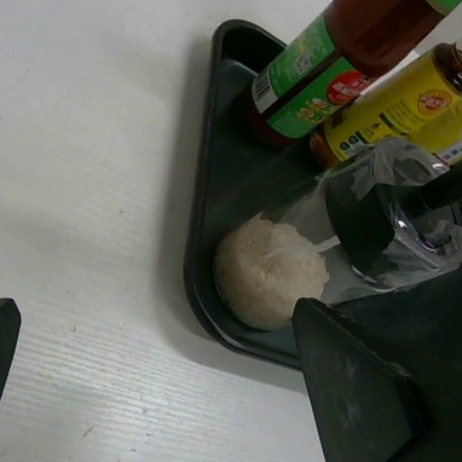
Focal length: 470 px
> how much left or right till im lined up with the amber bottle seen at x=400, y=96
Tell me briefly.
That's 153 millimeters to the right.
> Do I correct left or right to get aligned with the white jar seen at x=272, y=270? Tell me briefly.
Right, judging by the image.
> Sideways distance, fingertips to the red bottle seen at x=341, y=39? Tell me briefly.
Just about 101 millimeters to the right.
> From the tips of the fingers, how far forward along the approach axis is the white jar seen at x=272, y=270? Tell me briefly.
Around 65 millimeters to go.
